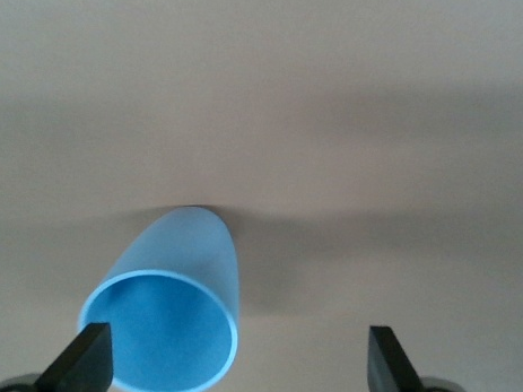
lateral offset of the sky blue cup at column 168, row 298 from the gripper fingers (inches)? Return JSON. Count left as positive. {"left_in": 2.2}
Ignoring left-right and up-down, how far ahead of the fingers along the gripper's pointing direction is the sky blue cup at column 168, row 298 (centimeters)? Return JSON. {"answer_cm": 12.1}
